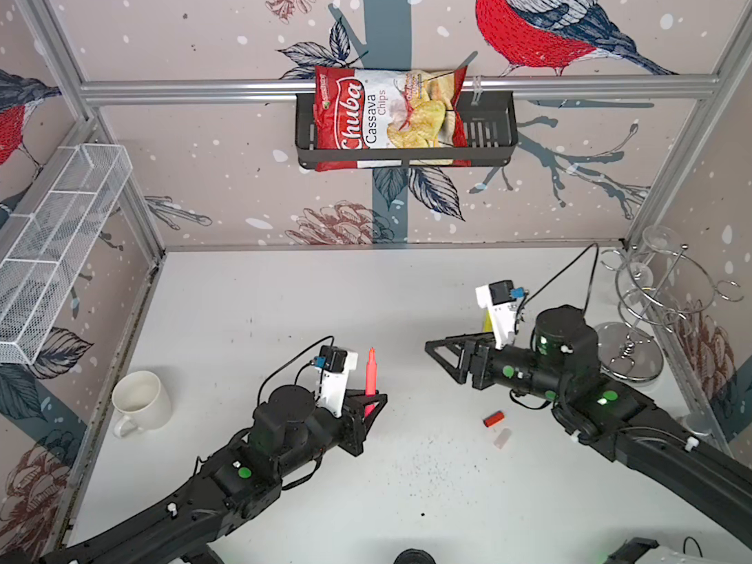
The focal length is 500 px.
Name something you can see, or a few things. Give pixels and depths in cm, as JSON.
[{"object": "red cassava chips bag", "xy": [356, 107], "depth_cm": 89.1}, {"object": "white ceramic mug", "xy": [143, 401], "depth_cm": 87.4}, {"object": "chrome spiral glass holder", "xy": [653, 286], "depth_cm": 98.2}, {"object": "white wire mesh shelf", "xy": [14, 312], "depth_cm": 71.7}, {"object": "aluminium frame crossbar", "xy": [91, 89], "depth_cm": 93.7}]
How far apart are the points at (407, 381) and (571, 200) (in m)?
0.594
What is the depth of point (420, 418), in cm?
94.3
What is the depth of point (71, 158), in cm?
88.8
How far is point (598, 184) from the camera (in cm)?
115.2
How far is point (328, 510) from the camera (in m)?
0.846
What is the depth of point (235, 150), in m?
1.078
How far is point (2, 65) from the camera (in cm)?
77.8
